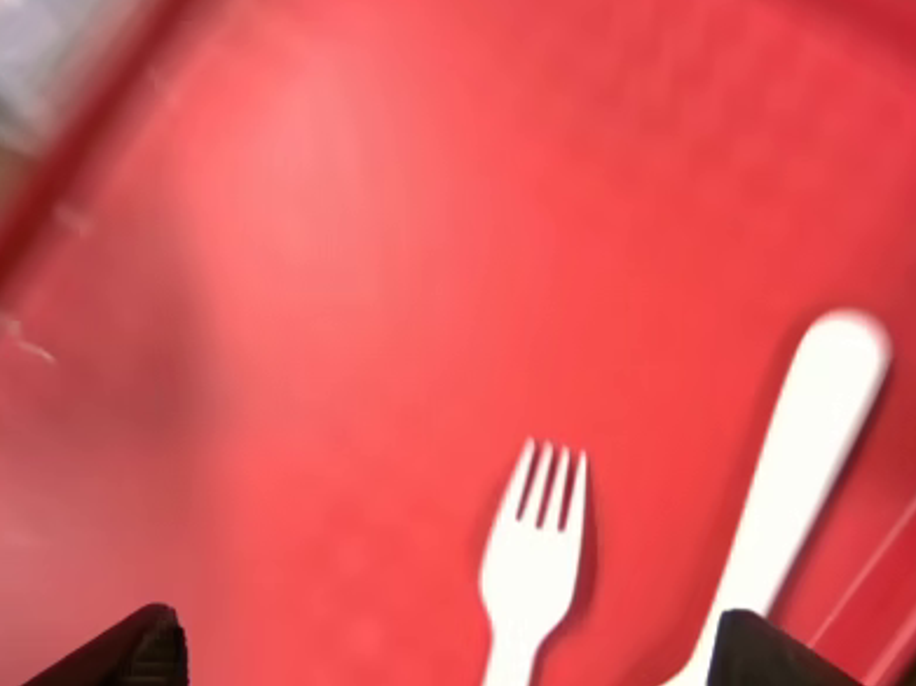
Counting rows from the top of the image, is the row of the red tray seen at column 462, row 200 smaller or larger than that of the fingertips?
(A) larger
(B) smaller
(B) smaller
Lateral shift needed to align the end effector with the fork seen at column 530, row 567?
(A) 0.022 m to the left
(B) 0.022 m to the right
(B) 0.022 m to the right
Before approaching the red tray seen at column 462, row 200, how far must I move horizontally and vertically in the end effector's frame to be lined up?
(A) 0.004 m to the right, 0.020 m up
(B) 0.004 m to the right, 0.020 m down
(A) 0.004 m to the right, 0.020 m up
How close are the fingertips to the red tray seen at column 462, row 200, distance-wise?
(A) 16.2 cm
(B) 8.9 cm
(A) 16.2 cm
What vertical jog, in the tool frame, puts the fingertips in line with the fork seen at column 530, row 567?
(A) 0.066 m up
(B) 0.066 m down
(B) 0.066 m down
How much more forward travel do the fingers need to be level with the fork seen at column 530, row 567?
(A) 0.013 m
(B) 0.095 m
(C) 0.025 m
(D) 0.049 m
(B) 0.095 m
